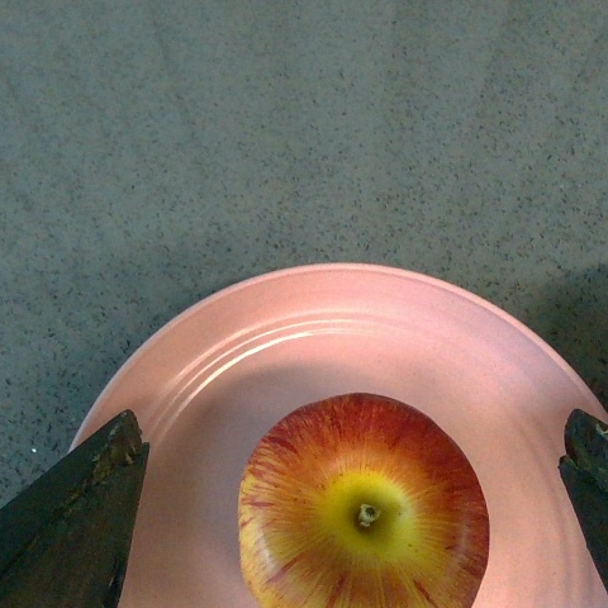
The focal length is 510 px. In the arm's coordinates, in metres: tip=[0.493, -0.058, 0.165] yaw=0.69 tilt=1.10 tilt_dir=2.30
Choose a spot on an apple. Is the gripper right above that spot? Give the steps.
Apple: at (362, 513)
Where the gripper would land: (338, 466)
Error right in the image ≈ 0.006 m
Error up in the image ≈ -0.011 m
Image right, in the arm's axes = (cos(yaw), sin(yaw)) = (cos(0.69), sin(0.69)) = (0.771, 0.637)
Image up, in the arm's axes = (-sin(yaw), cos(yaw)) = (-0.637, 0.771)
Move = error right × image right + error up × image up = 0.006 × (0.771, 0.637) + (-0.011) × (-0.637, 0.771) = (0.012, -0.005) m
Target = tip + move = (0.493, -0.058) + (0.012, -0.005) = (0.505, -0.063) m
Length of the move = √(0.012² + (-0.005)²) = 0.013 m
Lined up (within 0.02 m)? 0.013 < 0.02, so yes
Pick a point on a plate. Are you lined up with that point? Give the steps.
Plate: at (289, 338)
Where the gripper would land: (338, 466)
Error right in the image ≈ -0.017 m
Error up in the image ≈ 0.069 m
Image right, in the arm's axes = (cos(yaw), sin(yaw)) = (cos(0.69), sin(0.69)) = (0.771, 0.637)
Image up, in the arm's axes = (-sin(yaw), cos(yaw)) = (-0.637, 0.771)
Move = error right × image right + error up × image up = -0.017 × (0.771, 0.637) + 0.069 × (-0.637, 0.771) = (-0.057, 0.042) m
Target = tip + move = (0.493, -0.058) + (-0.057, 0.042) = (0.436, -0.016) m
Length of the move = √((-0.057)² + 0.042²) = 0.071 m
Lined up (within 0.02 m)? 0.071 ≥ 0.02, so no
